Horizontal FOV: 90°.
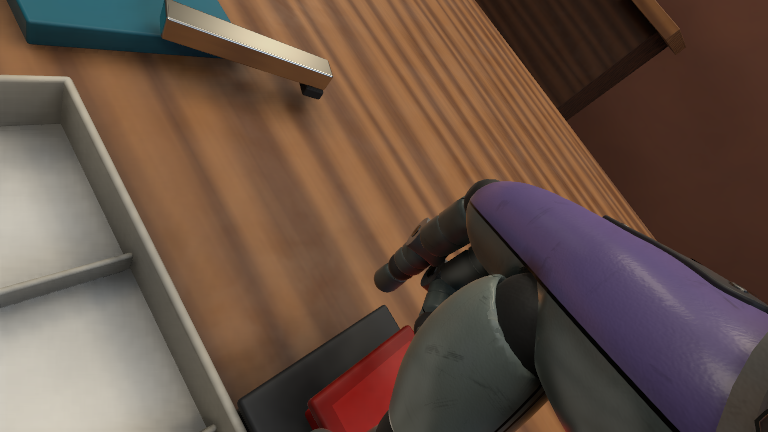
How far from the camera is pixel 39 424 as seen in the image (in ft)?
0.497

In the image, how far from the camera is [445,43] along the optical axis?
2.245 ft

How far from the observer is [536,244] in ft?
0.277

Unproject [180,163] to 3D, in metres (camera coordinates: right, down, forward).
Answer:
(-0.133, -0.034, 0.253)

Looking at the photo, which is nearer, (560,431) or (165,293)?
(165,293)

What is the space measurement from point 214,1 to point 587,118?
123.64 inches

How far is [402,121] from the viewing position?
1.490ft

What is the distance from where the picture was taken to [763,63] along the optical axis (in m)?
2.290

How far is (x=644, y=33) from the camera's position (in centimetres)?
146.2

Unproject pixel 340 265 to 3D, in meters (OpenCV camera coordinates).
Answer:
(-0.033, 0.037, 0.290)

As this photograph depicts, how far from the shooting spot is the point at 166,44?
0.282 m

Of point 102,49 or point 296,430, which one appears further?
point 102,49

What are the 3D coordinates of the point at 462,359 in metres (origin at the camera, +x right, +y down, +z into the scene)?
(0.016, 0.029, 0.079)

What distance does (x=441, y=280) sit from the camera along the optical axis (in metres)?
0.163

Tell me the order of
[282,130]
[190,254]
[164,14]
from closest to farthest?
[190,254]
[164,14]
[282,130]

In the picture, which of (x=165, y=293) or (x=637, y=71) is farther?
(x=637, y=71)

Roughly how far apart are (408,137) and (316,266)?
0.223 m

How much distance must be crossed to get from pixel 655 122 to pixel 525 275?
3.247 m

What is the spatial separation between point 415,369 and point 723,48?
327.2cm

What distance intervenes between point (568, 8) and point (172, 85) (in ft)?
5.808

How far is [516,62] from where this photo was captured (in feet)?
3.021

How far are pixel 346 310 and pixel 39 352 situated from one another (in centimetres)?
16.2

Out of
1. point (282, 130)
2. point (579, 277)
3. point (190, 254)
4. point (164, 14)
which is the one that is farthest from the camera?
point (282, 130)
